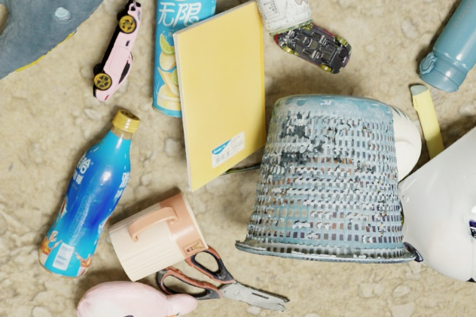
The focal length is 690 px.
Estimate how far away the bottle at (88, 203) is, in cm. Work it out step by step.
Opposite edges: (130, 112), (54, 274)
True size ≈ 22.0 cm
Apparent size = √((130 - 54)² + (274 - 112)²) = 179 px
Depth = focal length × true size / apparent size = 690 × 22.0 / 179 = 84.8 cm
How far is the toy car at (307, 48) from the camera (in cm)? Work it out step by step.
Opposite edges: (277, 34), (344, 67)
True size ≈ 9.7 cm
Apparent size = √((344 - 277)² + (67 - 34)²) = 75 px
Depth = focal length × true size / apparent size = 690 × 9.7 / 75 = 89.2 cm
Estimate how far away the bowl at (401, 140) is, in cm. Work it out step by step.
Opposite edges: (369, 100), (399, 181)
True size ≈ 12.2 cm
Apparent size = √((399 - 369)² + (181 - 100)²) = 86 px
Depth = focal length × true size / apparent size = 690 × 12.2 / 86 = 97.9 cm
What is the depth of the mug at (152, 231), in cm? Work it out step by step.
Opposite edges: (116, 256), (196, 220)
True size ≈ 11.2 cm
Apparent size = √((196 - 116)² + (256 - 220)²) = 88 px
Depth = focal length × true size / apparent size = 690 × 11.2 / 88 = 87.8 cm
